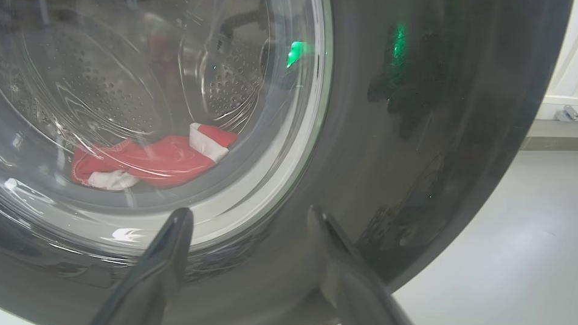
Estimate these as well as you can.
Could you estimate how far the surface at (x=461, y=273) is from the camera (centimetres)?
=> Around 71.4 centimetres
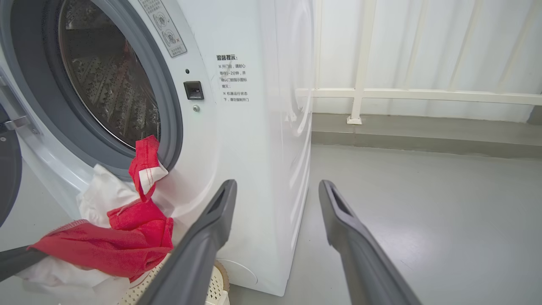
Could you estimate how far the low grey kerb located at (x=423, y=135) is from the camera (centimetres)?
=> Around 84.6 centimetres
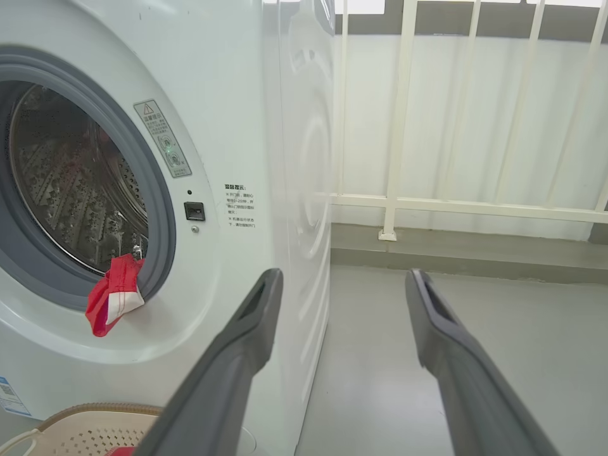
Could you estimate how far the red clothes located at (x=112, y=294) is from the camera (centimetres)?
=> Around 38.2 centimetres
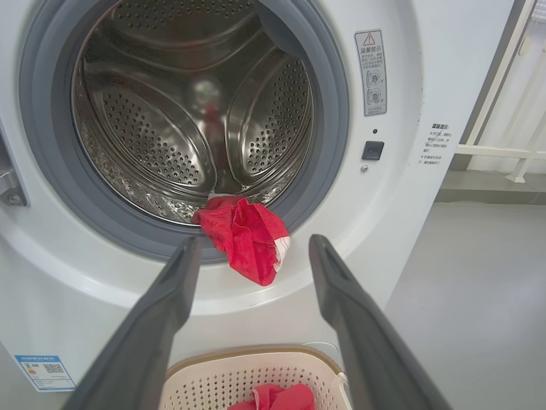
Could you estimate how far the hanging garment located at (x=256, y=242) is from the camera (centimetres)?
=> Around 33.3 centimetres
